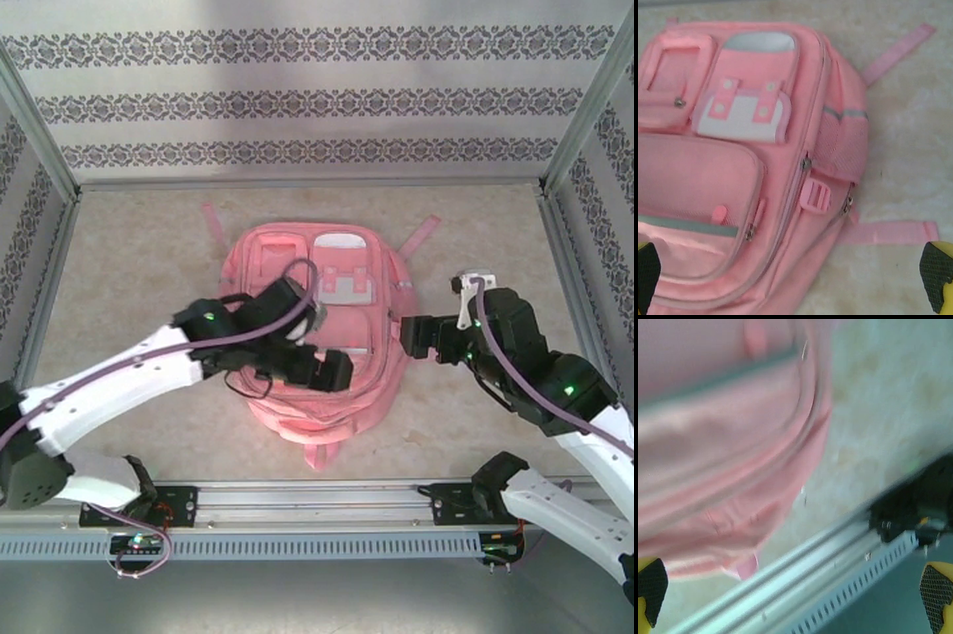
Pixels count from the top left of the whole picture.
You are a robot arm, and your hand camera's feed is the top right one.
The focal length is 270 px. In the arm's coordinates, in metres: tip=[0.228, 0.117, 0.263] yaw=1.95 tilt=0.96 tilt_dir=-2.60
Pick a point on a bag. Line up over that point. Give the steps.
Bag: at (707, 165)
Spot straight below the gripper: (837, 283)
Gap right in the image ≈ -0.127 m
Gap up in the image ≈ 0.116 m
Image right, in the arm's axes = (cos(yaw), sin(yaw)) = (cos(1.95), sin(1.95)) = (-0.370, 0.929)
Image up, in the arm's axes = (-sin(yaw), cos(yaw)) = (-0.929, -0.370)
Move = gap right * image right + gap up * image up = -0.127 * (-0.370, 0.929) + 0.116 * (-0.929, -0.370) = (-0.061, -0.161) m
Target = tip + move = (0.228, 0.117) + (-0.061, -0.161) = (0.167, -0.044) m
Length of the move = sqrt((-0.061)^2 + (-0.161)^2) = 0.172 m
Lined up before moving (within 0.02 m)? 0.172 >= 0.02, so no
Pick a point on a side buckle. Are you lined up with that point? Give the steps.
Side buckle: at (814, 196)
Spot straight below the gripper: (837, 283)
Gap right in the image ≈ -0.013 m
Gap up in the image ≈ 0.082 m
Image right, in the arm's axes = (cos(yaw), sin(yaw)) = (cos(1.95), sin(1.95)) = (-0.370, 0.929)
Image up, in the arm's axes = (-sin(yaw), cos(yaw)) = (-0.929, -0.370)
Move = gap right * image right + gap up * image up = -0.013 * (-0.370, 0.929) + 0.082 * (-0.929, -0.370) = (-0.071, -0.042) m
Target = tip + move = (0.228, 0.117) + (-0.071, -0.042) = (0.157, 0.075) m
Length of the move = sqrt((-0.071)^2 + (-0.042)^2) = 0.082 m
Lined up (within 0.02 m)? 0.082 >= 0.02, so no
